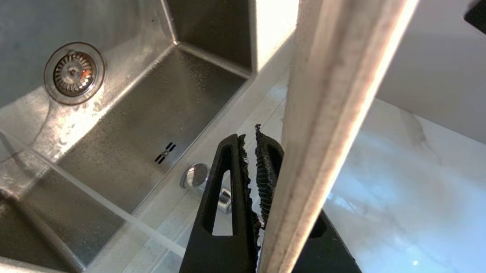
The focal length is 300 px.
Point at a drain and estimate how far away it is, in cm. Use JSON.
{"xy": [75, 67], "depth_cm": 53.0}
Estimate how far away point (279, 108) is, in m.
0.710
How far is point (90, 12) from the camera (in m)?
0.503
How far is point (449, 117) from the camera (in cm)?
63.0
